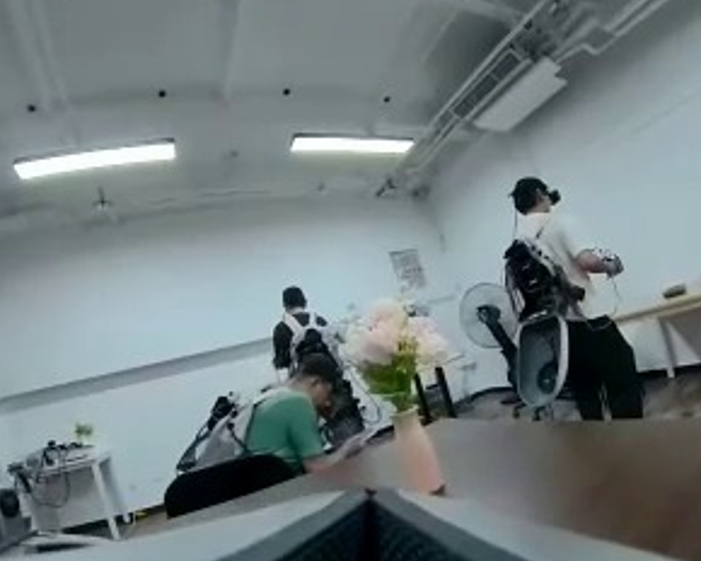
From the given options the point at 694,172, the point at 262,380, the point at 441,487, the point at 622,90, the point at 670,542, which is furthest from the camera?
the point at 262,380

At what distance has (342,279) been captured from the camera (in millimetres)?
4050

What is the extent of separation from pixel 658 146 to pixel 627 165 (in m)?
0.30

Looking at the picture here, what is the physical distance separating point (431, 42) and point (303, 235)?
7.567 feet

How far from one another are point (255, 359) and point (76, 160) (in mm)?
2306

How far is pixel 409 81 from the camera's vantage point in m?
3.23

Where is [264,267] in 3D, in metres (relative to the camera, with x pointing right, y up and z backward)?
(-0.895, 0.141, -3.787)

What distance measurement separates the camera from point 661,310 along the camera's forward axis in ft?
5.88

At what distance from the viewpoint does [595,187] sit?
273.5cm

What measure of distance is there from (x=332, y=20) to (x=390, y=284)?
108.09 inches

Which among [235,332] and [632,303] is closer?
[632,303]

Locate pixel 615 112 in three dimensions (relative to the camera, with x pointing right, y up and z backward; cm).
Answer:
(213.8, 142.3, -244.8)

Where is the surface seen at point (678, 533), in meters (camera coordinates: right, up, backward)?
(0.277, -0.213, -0.199)

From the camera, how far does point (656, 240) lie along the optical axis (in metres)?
2.31

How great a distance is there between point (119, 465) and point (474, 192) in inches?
180.64

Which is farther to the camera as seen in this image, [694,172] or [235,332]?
[235,332]

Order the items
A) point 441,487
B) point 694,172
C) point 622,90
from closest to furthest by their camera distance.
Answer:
1. point 441,487
2. point 694,172
3. point 622,90

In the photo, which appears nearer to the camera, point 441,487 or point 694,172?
point 441,487

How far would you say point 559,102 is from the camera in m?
2.91

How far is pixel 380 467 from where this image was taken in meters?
0.72

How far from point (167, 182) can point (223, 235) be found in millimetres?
763

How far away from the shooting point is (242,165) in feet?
11.97

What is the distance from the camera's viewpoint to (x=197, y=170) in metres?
3.46
